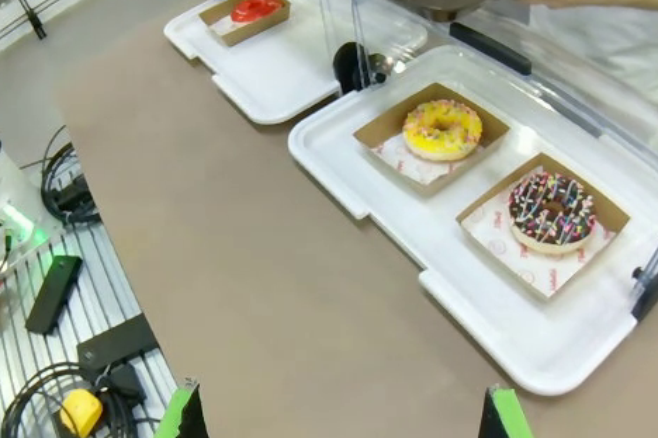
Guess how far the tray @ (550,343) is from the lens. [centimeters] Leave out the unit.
43.8
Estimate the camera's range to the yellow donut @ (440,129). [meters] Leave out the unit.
0.587
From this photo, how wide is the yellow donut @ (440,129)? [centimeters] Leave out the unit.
9.3
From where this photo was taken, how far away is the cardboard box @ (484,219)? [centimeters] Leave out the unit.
51.0
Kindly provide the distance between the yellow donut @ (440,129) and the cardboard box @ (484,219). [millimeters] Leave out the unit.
140
